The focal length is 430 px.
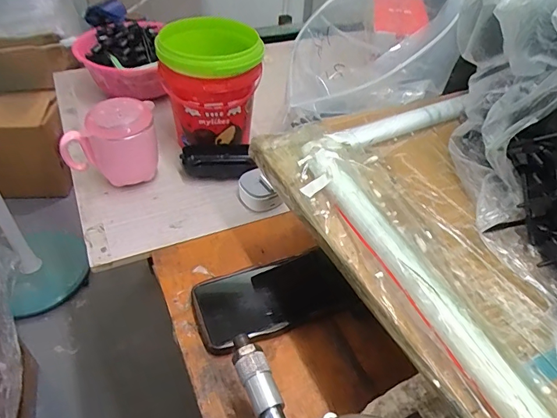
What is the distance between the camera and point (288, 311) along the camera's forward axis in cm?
41.5

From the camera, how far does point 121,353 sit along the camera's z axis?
111.5cm

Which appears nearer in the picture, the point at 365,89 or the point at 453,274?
the point at 453,274

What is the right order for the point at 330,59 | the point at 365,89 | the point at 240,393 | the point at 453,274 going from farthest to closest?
1. the point at 330,59
2. the point at 365,89
3. the point at 240,393
4. the point at 453,274

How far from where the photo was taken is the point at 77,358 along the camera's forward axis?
44.45 inches

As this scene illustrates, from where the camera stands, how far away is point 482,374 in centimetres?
22.8

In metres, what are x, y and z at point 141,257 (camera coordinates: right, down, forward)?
(-0.154, 0.054, 0.479)

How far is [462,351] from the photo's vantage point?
0.783ft

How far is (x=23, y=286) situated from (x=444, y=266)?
136.2cm

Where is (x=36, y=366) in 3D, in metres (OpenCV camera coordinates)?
(-0.629, 0.409, 1.104)

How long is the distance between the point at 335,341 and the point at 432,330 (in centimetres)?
16.4

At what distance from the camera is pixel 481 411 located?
0.229 metres

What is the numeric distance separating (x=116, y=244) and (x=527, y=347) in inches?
16.17

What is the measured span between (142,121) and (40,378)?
3.003 feet

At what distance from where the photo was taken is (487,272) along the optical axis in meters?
0.301

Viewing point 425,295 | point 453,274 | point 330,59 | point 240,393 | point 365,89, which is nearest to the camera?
point 425,295

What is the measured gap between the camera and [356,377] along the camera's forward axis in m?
0.384

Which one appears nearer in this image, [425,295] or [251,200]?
[425,295]

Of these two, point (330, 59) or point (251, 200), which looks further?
point (330, 59)

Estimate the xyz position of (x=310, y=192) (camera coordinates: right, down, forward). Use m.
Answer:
(0.026, -0.013, 0.351)

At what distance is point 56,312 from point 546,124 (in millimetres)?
1272

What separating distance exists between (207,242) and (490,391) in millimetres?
336

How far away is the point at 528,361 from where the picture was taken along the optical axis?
0.250m
